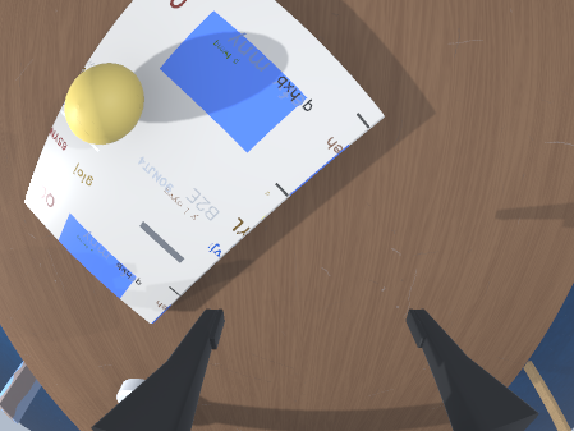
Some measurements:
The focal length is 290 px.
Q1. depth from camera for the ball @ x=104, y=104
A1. The ball @ x=104, y=104 sits about 0.096 metres away.

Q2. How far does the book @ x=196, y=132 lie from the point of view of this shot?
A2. It's roughly 0.136 metres from the lens.

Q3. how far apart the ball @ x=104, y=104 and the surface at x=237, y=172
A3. I'd say 0.073 metres.

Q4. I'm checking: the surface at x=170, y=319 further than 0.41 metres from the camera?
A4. no

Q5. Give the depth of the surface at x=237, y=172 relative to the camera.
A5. Approximately 0.143 metres.

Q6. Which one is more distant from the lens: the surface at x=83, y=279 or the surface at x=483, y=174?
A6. Looks like the surface at x=83, y=279.

